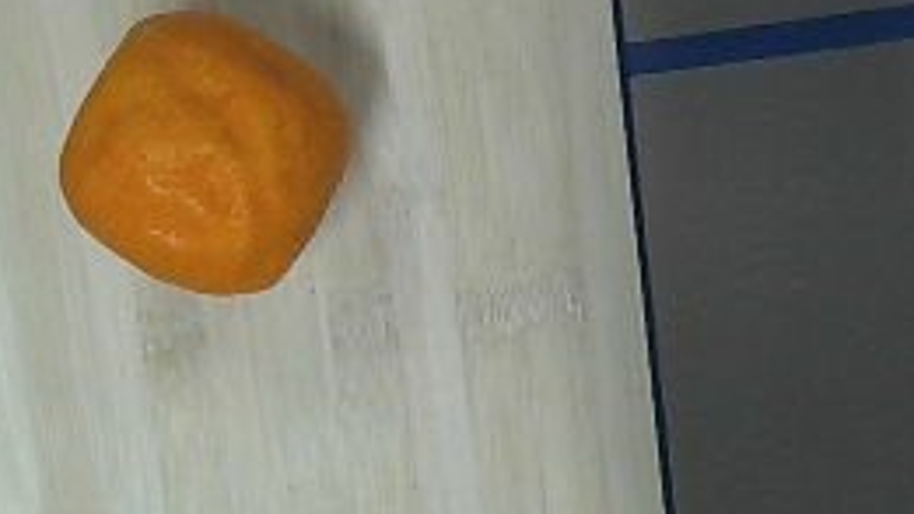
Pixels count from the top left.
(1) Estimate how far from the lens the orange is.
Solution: 40.6 cm
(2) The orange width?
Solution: 6.6 cm
